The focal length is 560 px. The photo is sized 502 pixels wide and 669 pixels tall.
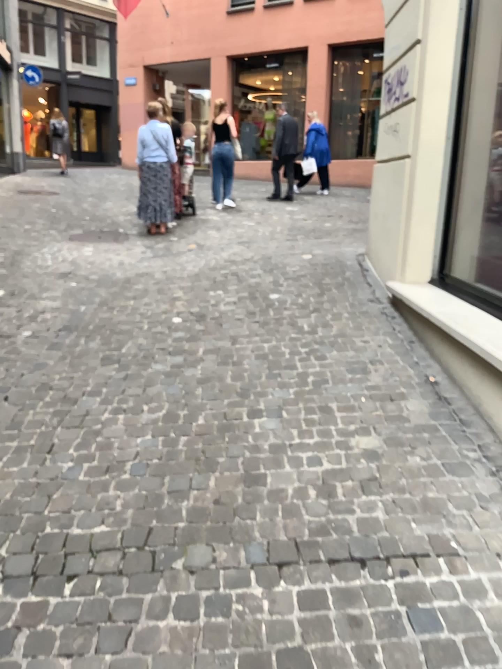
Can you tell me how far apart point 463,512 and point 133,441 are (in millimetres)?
1405

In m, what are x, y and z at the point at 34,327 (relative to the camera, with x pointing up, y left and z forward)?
(0.00, 1.55, 4.03)

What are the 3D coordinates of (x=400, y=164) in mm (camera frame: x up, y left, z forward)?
(1228, -1133, 4234)

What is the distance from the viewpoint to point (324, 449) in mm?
2434

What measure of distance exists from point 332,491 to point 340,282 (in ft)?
9.20

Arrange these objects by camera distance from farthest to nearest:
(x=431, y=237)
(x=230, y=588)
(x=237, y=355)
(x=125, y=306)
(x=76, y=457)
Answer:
(x=125, y=306)
(x=431, y=237)
(x=237, y=355)
(x=76, y=457)
(x=230, y=588)

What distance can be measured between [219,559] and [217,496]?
329mm

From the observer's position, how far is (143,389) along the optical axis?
3043 millimetres

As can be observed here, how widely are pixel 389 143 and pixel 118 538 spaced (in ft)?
11.9

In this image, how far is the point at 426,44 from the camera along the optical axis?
3.80m

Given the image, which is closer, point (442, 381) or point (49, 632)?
point (49, 632)

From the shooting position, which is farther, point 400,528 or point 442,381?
point 442,381

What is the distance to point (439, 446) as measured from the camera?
2.42 meters

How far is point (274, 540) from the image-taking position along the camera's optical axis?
6.31ft

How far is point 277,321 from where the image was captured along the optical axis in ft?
12.9

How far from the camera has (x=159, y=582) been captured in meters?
1.76

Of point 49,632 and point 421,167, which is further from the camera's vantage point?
point 421,167

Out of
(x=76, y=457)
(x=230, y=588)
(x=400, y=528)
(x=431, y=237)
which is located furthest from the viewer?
(x=431, y=237)

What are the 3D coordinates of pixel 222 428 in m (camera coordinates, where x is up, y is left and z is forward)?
(-0.48, 0.13, 2.62)

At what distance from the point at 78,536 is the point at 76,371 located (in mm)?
1479

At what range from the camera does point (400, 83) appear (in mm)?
4180

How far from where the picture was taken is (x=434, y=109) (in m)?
3.81

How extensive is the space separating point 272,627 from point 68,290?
3844 millimetres
